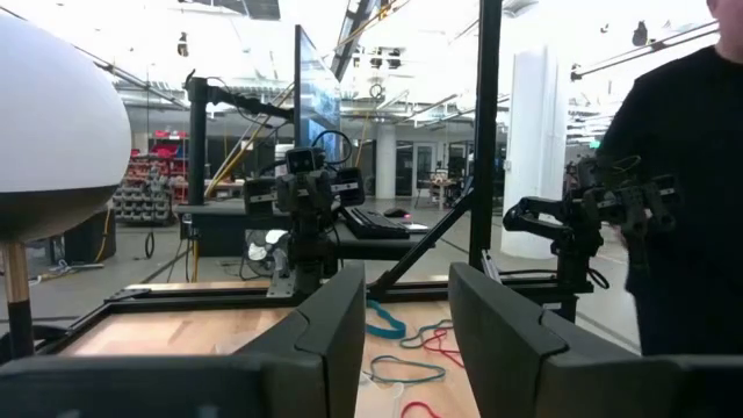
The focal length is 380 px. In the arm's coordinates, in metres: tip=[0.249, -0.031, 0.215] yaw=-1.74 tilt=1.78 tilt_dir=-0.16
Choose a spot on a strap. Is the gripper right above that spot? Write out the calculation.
Strap: pixel (392, 334)
Spot straight below the gripper: below the picture
Gap right in the picture ≈ 0.016 m
Gap up in the picture ≈ 0.348 m
Picture right, in the arm's axes = (cos(yaw), sin(yaw)) = (cos(-1.74), sin(-1.74)) = (-0.168, -0.986)
Picture up, in the arm's axes = (-sin(yaw), cos(yaw)) = (0.986, -0.168)
Move = gap right × picture right + gap up × picture up = 0.016 × (-0.168, -0.986) + 0.348 × (0.986, -0.168) = (0.340, -0.074) m
Target = tip + move = (0.249, -0.031) + (0.340, -0.074) = (0.589, -0.105) m
Length of the move = √(0.340² + (-0.074)²) = 0.348 m
Lined up (within 0.02 m)? 0.348 ≥ 0.02, so no
